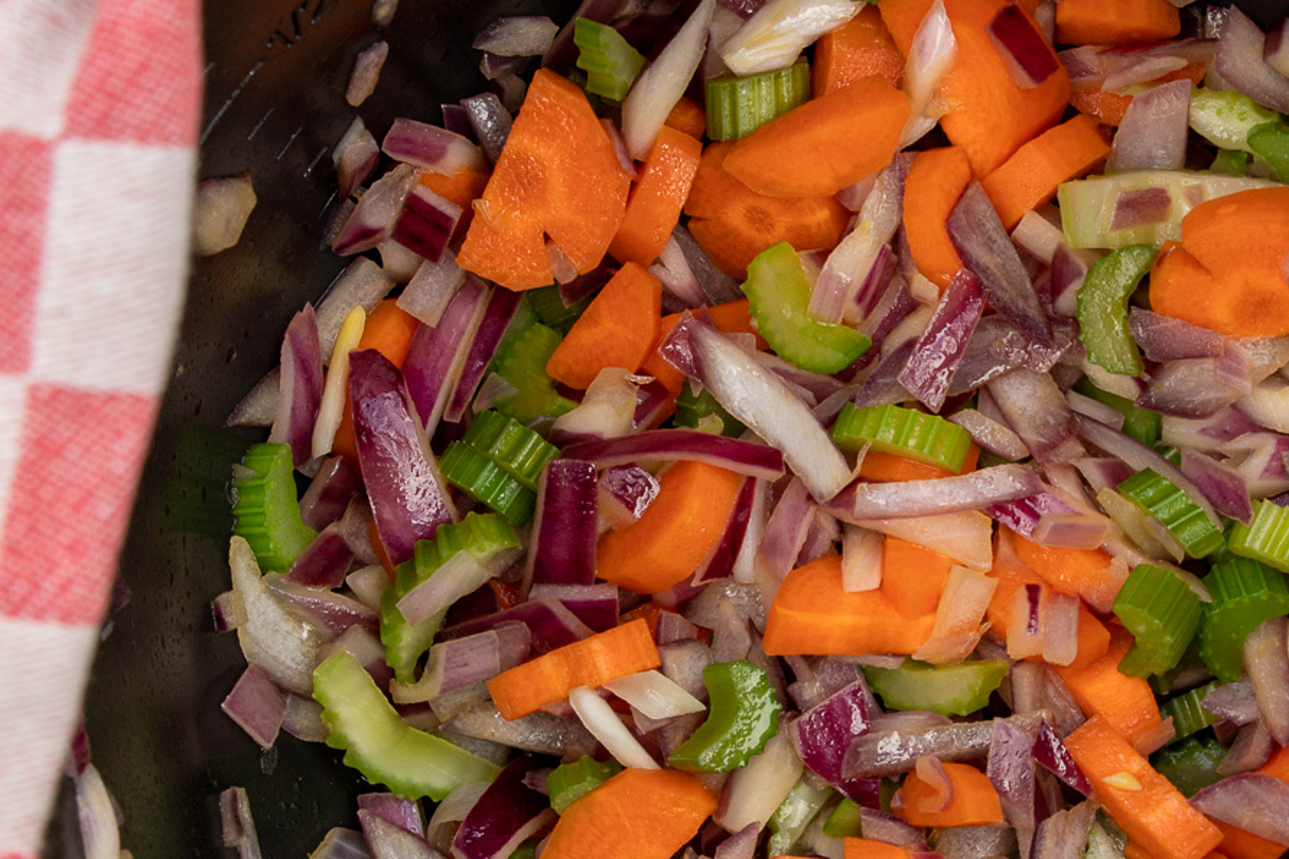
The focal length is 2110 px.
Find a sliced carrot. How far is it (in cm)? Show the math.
Position in the image: (546, 191)
Edges: (513, 286), (582, 91)
Apparent span = sqrt((582 - 513)^2 + (286 - 91)^2) = 207 px
True span ≈ 2.6 cm
Distance = focal length * true span / apparent span = 2110 * 2.6 / 207 = 26.5 cm
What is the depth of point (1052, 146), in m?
0.269
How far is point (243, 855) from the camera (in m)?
0.257
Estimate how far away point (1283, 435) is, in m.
0.267
